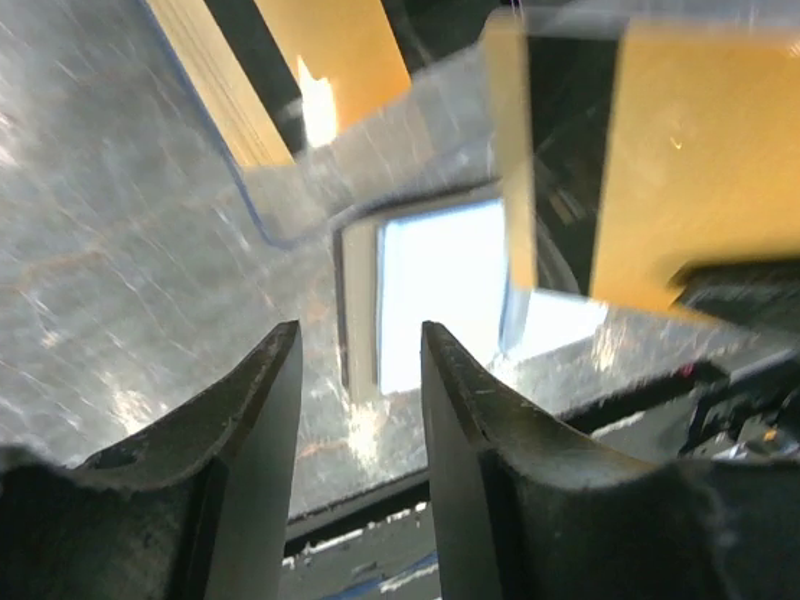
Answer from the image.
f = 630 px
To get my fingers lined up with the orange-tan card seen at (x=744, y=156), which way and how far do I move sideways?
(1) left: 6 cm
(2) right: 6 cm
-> 2
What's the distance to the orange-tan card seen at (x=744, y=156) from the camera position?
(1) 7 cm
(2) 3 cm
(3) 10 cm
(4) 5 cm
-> 3
